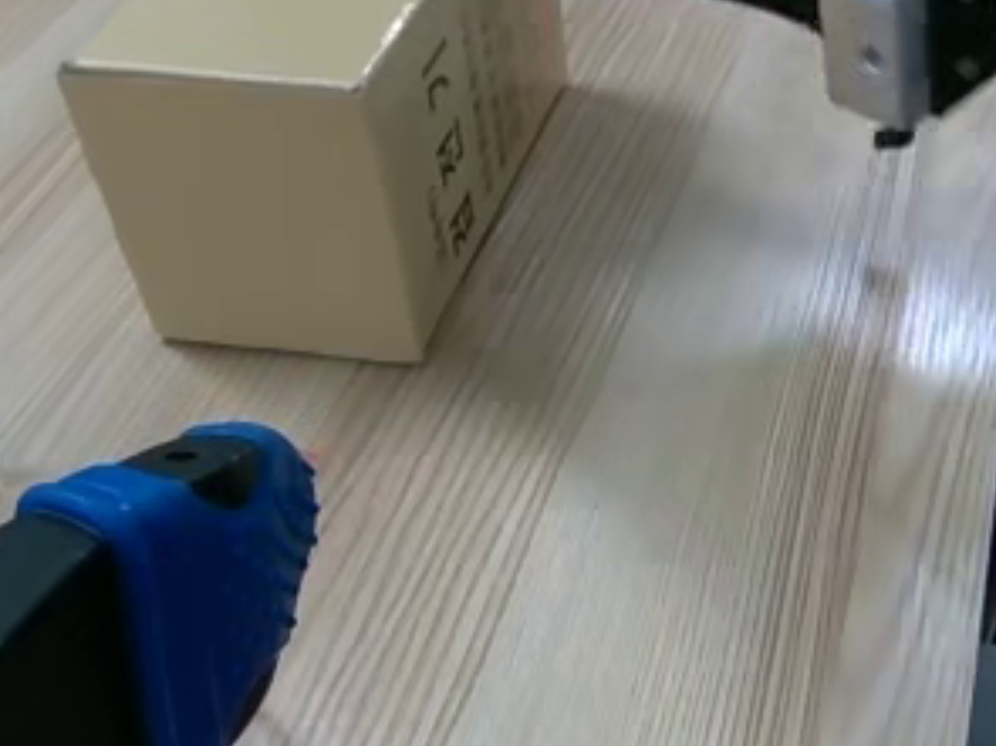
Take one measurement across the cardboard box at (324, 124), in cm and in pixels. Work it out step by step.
Actual size ~ 13.9 cm
Endpoints: (113, 17), (495, 211)
Apparent size = sqrt((495 - 113)**2 + (211 - 17)**2) = 428 px
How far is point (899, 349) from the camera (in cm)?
41.2
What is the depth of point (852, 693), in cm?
32.8
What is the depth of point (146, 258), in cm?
42.7
